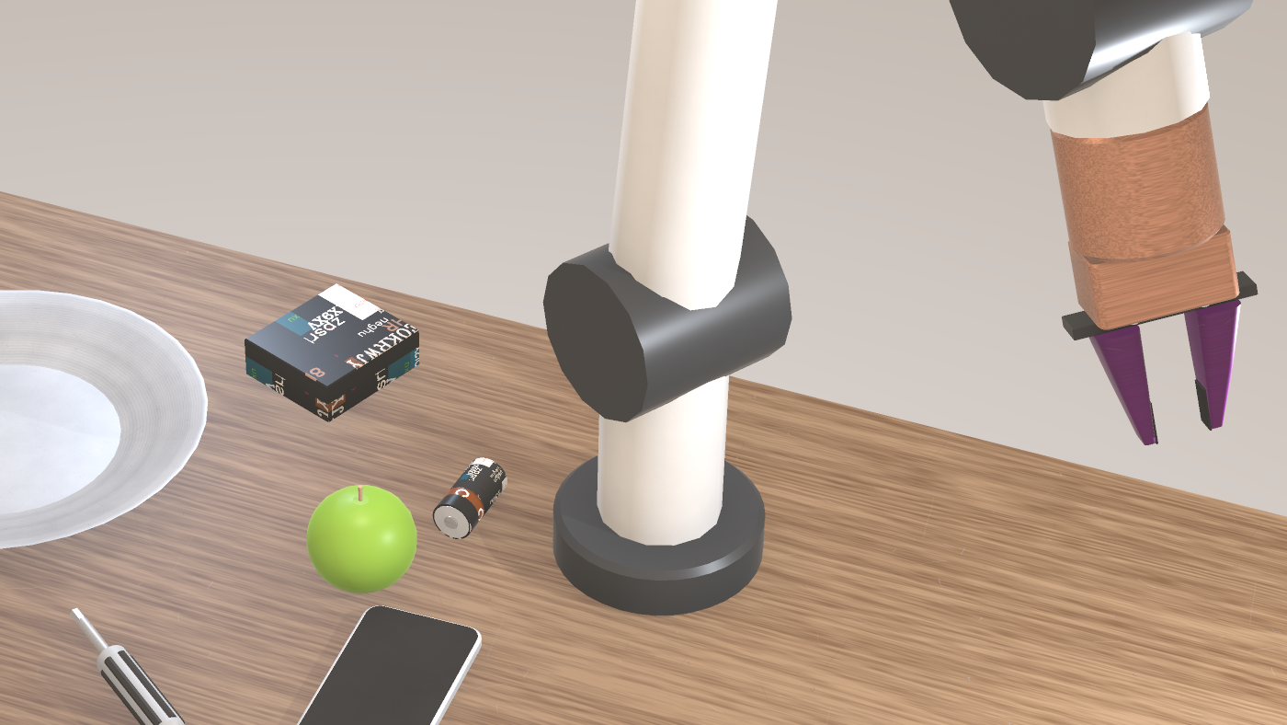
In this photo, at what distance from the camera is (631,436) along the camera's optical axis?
6.358ft

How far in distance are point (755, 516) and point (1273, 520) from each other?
12.90 inches

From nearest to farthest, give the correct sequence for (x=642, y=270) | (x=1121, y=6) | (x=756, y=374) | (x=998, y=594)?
(x=1121, y=6)
(x=642, y=270)
(x=998, y=594)
(x=756, y=374)

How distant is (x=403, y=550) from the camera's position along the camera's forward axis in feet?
6.452

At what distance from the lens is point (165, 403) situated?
2109 mm

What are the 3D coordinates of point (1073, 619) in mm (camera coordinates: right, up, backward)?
(254, -152, -1992)

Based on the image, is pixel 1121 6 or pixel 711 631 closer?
pixel 1121 6

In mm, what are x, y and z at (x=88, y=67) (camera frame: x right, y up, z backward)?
(-660, 351, -4006)

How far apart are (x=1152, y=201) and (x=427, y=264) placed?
88.38 inches

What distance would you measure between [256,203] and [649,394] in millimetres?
1976

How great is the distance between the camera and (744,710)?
6.304 feet

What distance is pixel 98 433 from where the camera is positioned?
2099 mm

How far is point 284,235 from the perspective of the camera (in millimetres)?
3744

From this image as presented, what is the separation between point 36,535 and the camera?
1995 mm

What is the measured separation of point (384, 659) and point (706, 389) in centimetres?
24.2

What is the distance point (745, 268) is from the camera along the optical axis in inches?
74.63
